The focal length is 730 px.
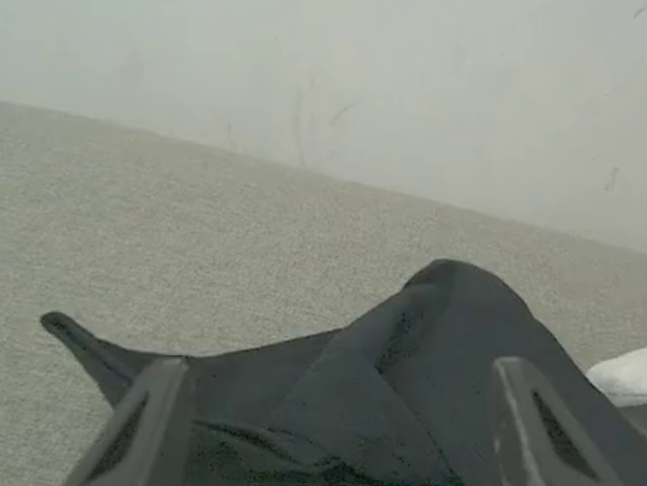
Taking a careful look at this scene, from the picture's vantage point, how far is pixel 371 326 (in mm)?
238

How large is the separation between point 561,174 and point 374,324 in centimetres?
41.5

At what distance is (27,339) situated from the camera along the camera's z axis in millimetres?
274

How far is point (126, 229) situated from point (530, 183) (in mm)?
374

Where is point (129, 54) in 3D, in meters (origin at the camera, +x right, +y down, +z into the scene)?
(-0.161, -0.156, 0.626)

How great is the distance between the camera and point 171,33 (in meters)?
0.610

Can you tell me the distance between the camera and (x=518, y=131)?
592mm

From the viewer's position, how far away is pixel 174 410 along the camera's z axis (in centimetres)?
9.4

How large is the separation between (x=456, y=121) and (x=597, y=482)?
541 millimetres

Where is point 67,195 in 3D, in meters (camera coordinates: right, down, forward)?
(-0.130, -0.023, 0.381)

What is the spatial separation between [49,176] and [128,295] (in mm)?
127

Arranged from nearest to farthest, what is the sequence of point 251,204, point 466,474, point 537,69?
point 466,474 → point 251,204 → point 537,69

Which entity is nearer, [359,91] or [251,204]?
[251,204]

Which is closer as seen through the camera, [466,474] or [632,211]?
[466,474]

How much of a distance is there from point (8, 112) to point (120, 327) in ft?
0.859

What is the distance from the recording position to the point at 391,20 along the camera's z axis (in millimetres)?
569

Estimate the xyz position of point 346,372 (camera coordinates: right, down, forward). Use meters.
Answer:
(0.007, 0.040, 0.221)

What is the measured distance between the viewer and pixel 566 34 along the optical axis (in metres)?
0.548

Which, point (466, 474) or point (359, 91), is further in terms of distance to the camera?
point (359, 91)

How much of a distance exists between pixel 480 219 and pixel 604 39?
210 millimetres

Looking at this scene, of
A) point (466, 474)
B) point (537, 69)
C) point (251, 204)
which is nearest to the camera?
point (466, 474)

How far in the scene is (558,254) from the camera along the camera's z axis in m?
0.406

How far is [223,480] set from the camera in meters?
0.218
